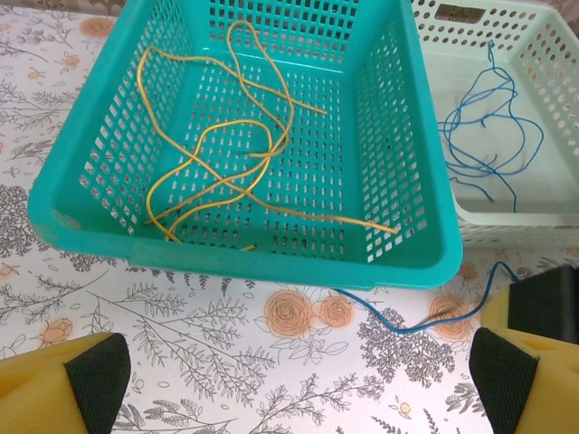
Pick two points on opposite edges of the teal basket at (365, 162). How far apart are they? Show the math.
Actual span ≈ 26.4 cm
Opposite edges: (54, 145), (440, 145)
Span in pixels = 440 - 54 = 386 px
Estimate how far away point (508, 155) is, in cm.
42.9
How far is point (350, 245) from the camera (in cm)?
33.1
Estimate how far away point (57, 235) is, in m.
0.19
